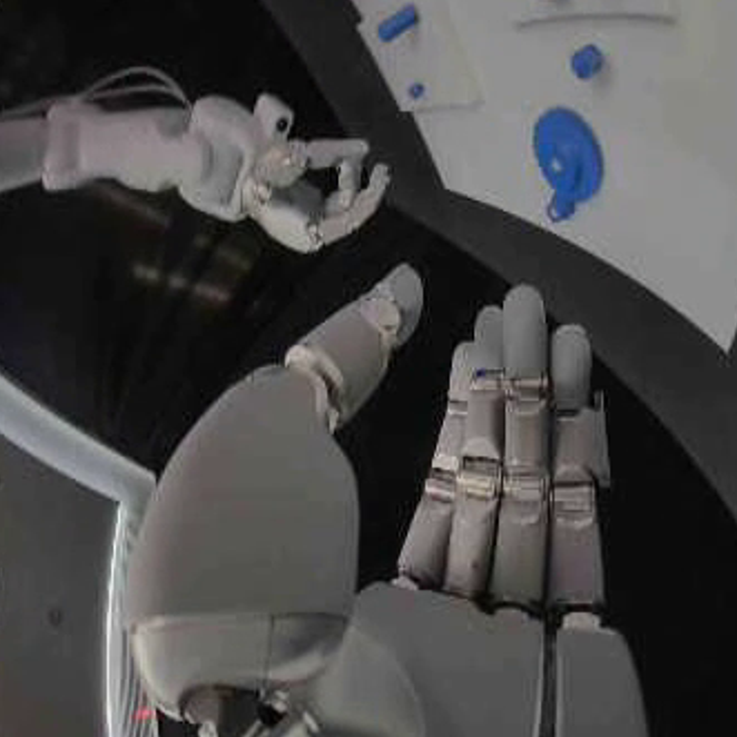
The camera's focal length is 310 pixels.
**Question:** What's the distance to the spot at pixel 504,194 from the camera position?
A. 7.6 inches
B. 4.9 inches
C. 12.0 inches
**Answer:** C

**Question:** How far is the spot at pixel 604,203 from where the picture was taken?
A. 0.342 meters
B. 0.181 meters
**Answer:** B

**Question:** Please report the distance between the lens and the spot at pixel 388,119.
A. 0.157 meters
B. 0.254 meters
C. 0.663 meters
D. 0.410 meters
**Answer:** D

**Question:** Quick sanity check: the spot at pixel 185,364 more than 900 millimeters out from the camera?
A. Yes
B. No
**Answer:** A

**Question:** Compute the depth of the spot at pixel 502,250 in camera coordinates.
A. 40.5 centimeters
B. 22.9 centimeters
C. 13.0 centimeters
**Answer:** A

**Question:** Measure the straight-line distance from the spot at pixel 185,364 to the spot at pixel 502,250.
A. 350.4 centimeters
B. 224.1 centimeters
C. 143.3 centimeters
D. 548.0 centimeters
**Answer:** C

